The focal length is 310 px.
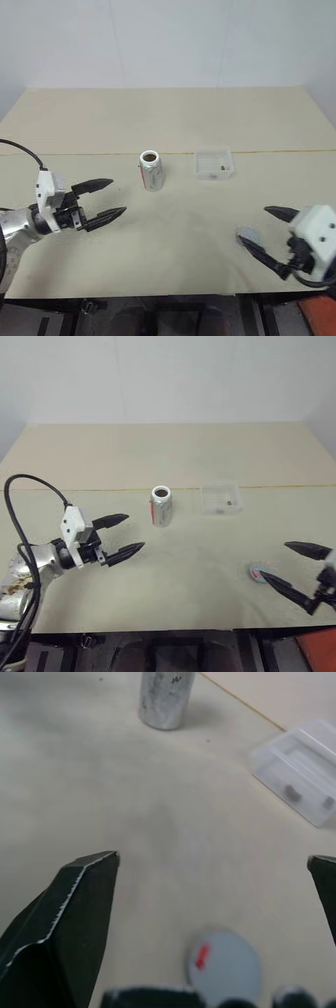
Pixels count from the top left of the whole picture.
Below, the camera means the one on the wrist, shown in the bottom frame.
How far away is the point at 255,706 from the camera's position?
1.243 ft

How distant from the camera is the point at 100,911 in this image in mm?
86

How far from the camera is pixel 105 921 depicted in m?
0.091

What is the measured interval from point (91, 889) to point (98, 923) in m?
0.010

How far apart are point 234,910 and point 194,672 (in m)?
0.227

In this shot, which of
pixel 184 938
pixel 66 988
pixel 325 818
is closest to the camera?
pixel 66 988

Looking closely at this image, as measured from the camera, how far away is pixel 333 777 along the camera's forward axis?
323mm

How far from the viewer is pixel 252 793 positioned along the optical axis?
29.7cm

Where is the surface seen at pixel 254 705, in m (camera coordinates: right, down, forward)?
(0.109, -0.170, 0.380)

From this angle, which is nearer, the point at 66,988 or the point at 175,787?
the point at 66,988

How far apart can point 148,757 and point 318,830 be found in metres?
0.176

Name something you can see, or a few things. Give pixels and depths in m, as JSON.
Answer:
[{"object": "lid", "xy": [224, 966], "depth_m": 0.199}]

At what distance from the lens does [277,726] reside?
1.200ft

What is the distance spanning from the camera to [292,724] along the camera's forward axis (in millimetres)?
370

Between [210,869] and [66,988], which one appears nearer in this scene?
[66,988]

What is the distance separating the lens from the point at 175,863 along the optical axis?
23.9 cm

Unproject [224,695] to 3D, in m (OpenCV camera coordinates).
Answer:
(0.072, -0.184, 0.383)

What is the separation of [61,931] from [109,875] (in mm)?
34
